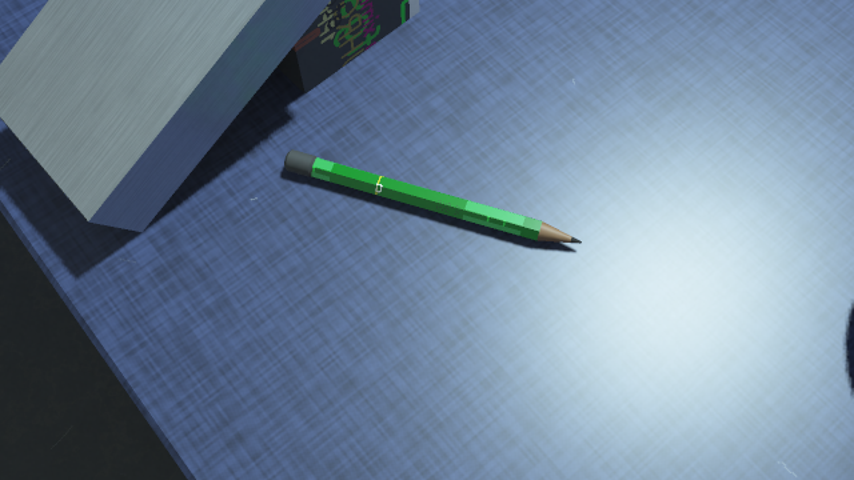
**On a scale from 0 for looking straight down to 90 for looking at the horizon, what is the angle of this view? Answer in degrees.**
about 26°

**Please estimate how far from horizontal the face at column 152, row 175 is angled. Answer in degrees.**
about 90°

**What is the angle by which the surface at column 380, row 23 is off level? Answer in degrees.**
about 90°

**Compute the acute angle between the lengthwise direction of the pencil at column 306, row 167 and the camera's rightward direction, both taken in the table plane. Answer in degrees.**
about 18°

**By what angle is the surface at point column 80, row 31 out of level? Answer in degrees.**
about 27°

